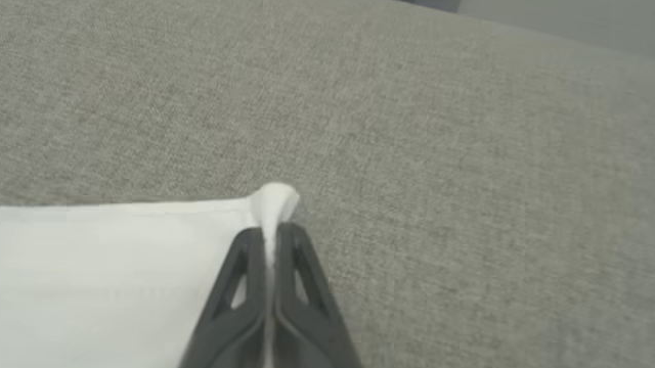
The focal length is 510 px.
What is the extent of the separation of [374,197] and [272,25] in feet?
0.258

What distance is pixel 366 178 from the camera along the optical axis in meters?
0.132

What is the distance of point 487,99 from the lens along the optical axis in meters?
0.155

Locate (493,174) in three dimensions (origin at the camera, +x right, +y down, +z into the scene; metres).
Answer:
(0.042, -0.002, 0.136)

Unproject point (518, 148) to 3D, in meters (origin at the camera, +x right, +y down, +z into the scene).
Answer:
(0.050, -0.009, 0.142)

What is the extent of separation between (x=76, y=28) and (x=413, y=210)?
0.128 m

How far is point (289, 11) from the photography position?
0.178 metres

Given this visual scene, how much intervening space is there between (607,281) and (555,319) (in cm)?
1.7

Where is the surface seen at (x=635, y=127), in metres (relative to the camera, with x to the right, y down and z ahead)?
(0.086, -0.016, 0.152)

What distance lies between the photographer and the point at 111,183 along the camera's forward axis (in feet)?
0.410

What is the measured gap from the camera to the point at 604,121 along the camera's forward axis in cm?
15.3

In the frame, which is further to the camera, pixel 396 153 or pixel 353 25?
pixel 353 25

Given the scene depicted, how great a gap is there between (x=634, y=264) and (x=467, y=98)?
6.1 cm

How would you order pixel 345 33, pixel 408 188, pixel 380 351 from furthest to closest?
pixel 345 33, pixel 408 188, pixel 380 351

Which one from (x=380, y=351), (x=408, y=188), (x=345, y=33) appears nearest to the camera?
(x=380, y=351)

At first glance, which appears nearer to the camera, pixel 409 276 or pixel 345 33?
pixel 409 276

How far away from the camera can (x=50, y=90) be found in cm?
14.4

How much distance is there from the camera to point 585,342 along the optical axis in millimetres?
112

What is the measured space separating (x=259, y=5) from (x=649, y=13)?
1.254ft

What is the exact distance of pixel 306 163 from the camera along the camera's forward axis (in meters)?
0.133

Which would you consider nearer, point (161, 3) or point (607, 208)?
point (607, 208)

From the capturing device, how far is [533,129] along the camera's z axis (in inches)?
5.81

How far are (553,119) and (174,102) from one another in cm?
10.8
